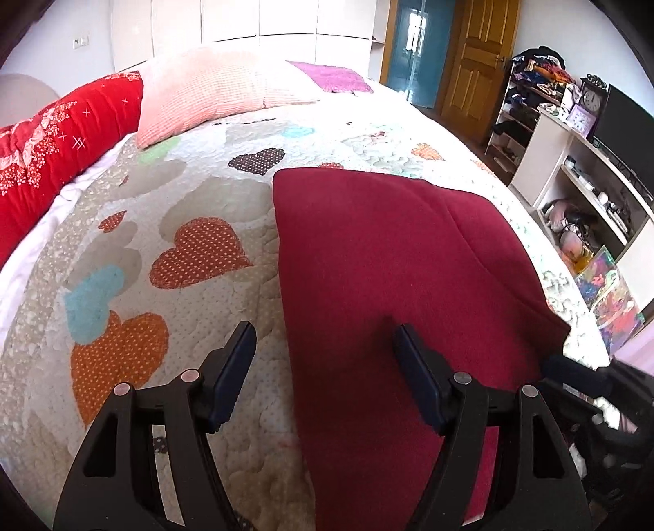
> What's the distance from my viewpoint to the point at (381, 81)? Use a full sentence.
From the viewpoint of this photo, the point at (381, 81) is 81.5 in away.
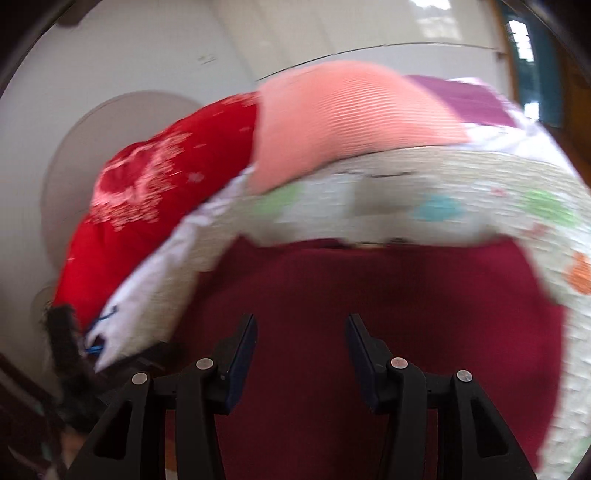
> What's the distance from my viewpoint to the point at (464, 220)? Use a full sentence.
From the viewpoint of this photo, the point at (464, 220) is 7.8 in away.
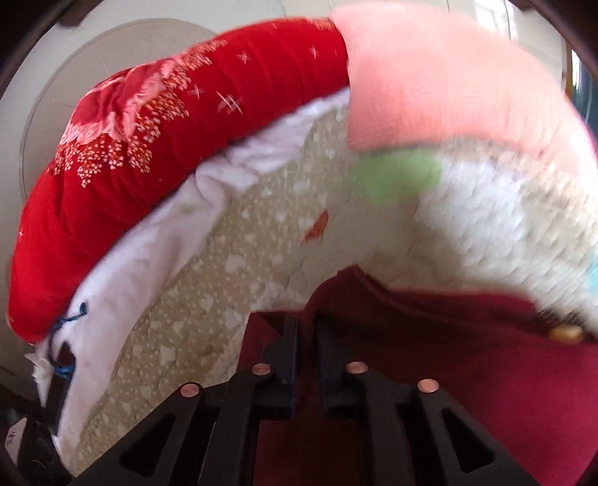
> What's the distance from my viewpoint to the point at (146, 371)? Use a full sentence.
From the viewpoint of this photo, the point at (146, 371) is 5.7 in away.
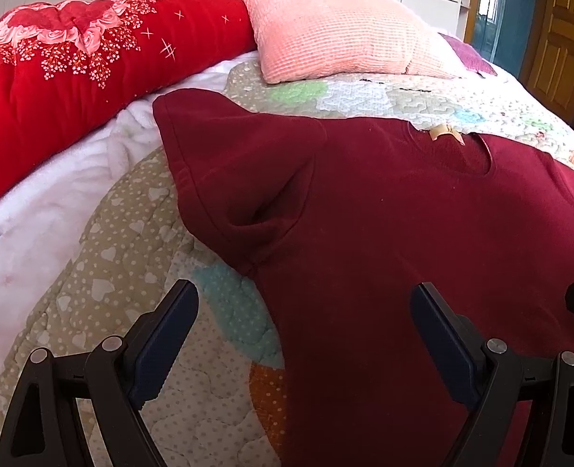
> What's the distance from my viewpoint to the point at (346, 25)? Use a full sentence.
From the viewpoint of this photo, the point at (346, 25) is 14.3 in away.
